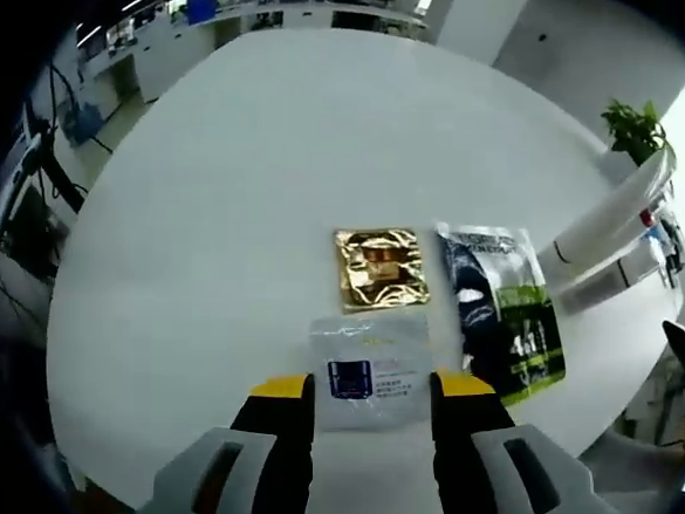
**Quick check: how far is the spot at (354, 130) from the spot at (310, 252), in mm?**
161 millimetres

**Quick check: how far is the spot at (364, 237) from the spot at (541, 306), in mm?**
172 millimetres

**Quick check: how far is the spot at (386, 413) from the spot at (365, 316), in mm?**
65 millimetres

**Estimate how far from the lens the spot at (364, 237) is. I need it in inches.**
7.3 inches

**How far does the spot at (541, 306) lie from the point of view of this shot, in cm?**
16.7 centimetres

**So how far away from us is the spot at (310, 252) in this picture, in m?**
0.176 metres

